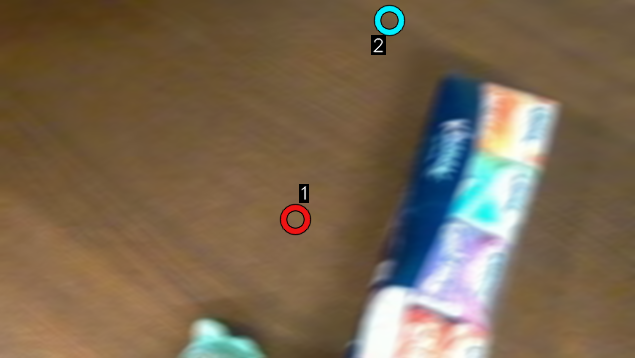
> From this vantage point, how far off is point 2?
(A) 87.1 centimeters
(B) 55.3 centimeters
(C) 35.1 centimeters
B
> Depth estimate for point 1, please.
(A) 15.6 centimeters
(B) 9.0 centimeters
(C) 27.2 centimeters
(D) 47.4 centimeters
D
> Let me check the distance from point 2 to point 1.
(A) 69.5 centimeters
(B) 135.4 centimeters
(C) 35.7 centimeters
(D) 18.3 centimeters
D
